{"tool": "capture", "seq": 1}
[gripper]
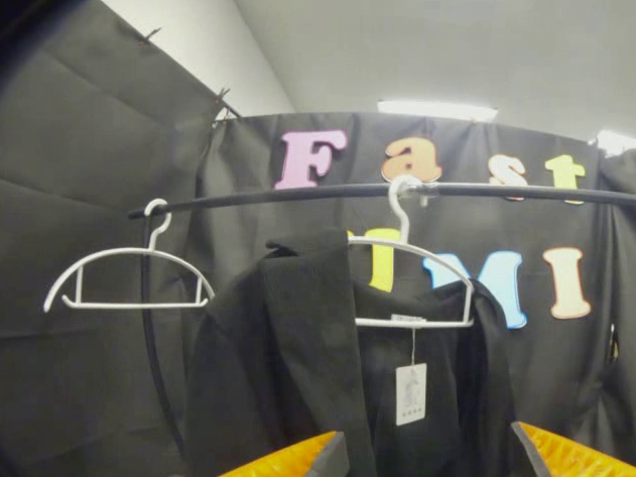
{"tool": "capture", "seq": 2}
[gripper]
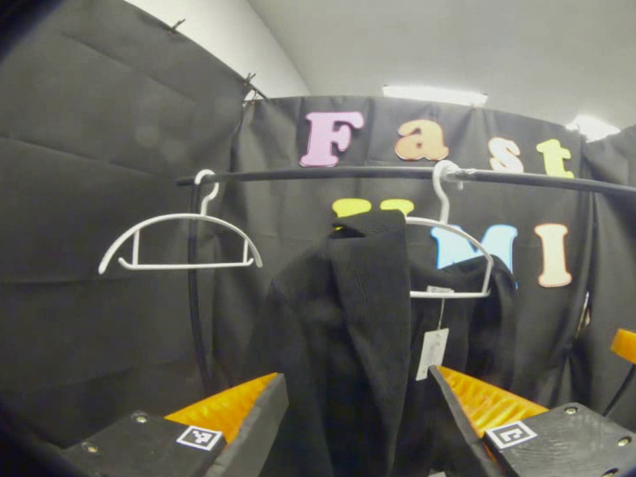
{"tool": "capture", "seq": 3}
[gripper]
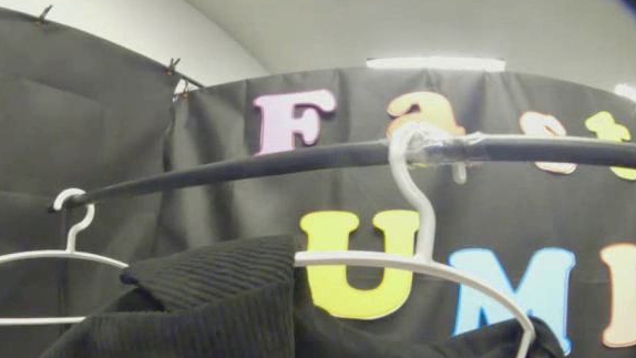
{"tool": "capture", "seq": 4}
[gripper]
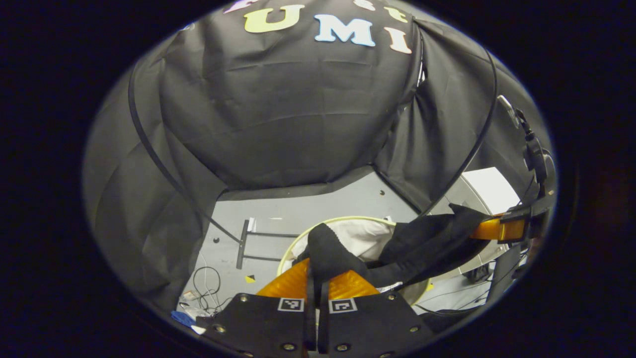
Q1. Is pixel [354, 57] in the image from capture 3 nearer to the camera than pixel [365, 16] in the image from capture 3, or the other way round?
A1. Closer: pixel [365, 16] in the image from capture 3

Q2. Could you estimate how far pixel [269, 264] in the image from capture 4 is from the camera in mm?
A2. It's about 624 millimeters away.

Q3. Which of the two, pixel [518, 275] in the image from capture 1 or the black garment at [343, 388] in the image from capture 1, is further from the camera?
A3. Farther: pixel [518, 275] in the image from capture 1

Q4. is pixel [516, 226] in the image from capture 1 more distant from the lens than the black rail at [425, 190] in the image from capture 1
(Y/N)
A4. Y

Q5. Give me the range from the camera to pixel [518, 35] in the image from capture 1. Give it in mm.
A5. Estimated at 1740 millimeters.

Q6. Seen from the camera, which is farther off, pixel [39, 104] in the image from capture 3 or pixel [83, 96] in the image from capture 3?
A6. I think pixel [83, 96] in the image from capture 3.

